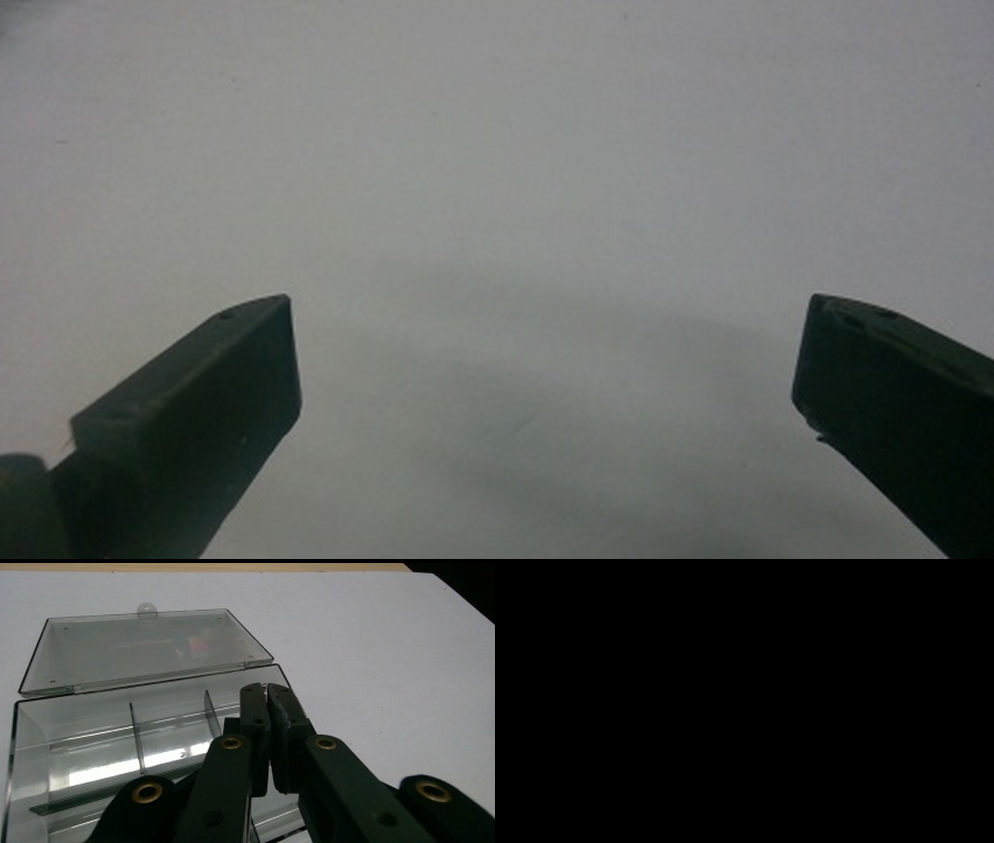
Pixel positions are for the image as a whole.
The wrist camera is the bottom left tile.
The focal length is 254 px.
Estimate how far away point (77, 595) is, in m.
0.270
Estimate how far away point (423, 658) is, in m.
0.345
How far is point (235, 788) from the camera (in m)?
0.058
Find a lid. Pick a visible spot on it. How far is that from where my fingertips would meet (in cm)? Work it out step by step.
Where the fingertips would meet: at (270, 717), depth ≈ 11.2 cm
Lid: at (145, 647), depth ≈ 24.5 cm
Forward = object depth - fingertip depth = 24.5 - 11.2 = 13.3 cm
Right of the fingertips ≈ -10.9 cm
Down from the fingertips ≈ -6.0 cm
Straight-line distance = sqrt(forward^2 + right^2 + down^2) = sqrt(13.3^2 + (-10.9)^2 + (-6.0)^2) = 18.2 cm
